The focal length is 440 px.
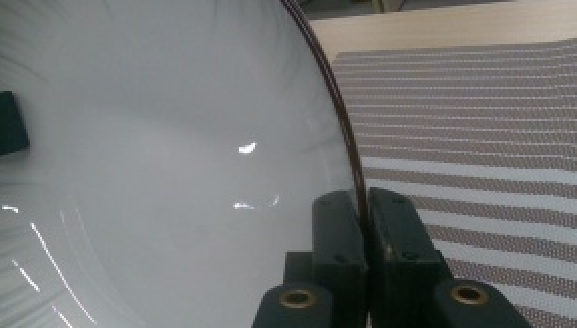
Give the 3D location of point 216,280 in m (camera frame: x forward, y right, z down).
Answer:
(0.167, -0.027, 0.045)

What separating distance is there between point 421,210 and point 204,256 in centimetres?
17.9

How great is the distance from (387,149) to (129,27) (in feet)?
0.80

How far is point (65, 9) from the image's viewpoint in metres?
0.16

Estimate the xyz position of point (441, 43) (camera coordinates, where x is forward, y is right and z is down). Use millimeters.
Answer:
(432, 152, -119)

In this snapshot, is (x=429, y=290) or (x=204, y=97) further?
(x=204, y=97)

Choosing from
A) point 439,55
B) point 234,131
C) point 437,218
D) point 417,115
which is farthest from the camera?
point 439,55

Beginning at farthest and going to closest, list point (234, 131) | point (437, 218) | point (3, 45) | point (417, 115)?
1. point (417, 115)
2. point (437, 218)
3. point (3, 45)
4. point (234, 131)

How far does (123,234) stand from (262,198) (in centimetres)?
7.0

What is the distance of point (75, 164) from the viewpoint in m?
0.18

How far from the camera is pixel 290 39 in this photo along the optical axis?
0.12 meters

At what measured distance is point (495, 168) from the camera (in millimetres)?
299

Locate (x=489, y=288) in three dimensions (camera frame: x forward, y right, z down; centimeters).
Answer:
(6.8, 3.3, 2.0)

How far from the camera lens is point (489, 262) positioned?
0.25 m

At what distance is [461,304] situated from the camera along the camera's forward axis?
6.4 centimetres

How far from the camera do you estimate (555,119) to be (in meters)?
0.31

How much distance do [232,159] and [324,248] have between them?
0.264ft

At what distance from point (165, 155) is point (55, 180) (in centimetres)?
5.5

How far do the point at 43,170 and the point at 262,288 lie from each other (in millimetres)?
107

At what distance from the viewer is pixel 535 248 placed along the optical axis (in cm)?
24.6

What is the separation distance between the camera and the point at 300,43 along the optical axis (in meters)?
0.11

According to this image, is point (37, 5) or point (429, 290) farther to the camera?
point (37, 5)

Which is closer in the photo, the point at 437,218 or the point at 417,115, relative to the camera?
the point at 437,218
